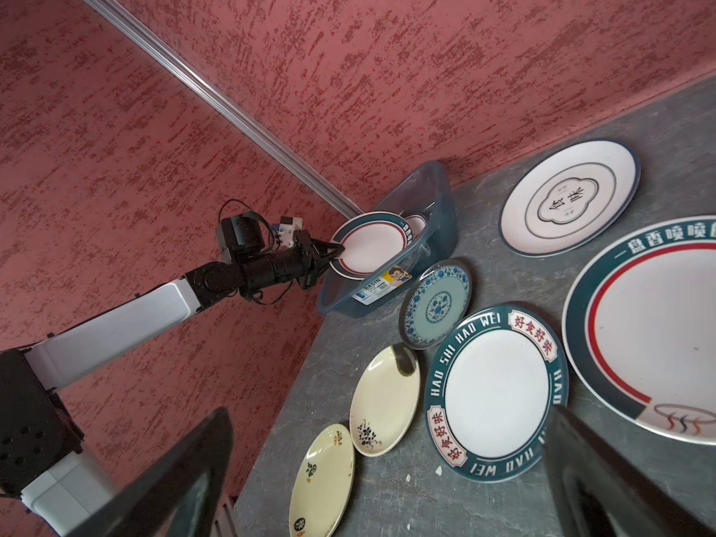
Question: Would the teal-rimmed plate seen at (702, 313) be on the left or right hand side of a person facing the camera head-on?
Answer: left

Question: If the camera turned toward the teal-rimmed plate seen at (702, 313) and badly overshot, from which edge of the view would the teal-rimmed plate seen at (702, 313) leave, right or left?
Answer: left

